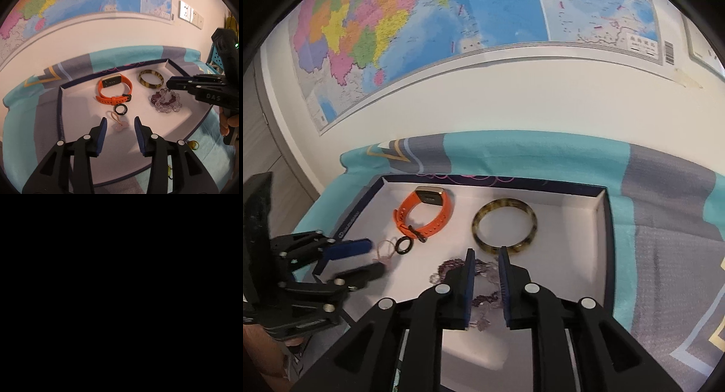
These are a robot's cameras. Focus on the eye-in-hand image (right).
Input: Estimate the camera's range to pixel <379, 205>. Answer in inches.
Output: 9.6in
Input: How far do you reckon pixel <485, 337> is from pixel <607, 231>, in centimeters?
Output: 12.3cm
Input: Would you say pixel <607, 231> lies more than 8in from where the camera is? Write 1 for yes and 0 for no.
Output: 0
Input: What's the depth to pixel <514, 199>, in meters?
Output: 0.182m
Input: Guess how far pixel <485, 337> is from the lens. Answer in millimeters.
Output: 111mm
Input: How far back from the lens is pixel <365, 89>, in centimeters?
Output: 24.8cm
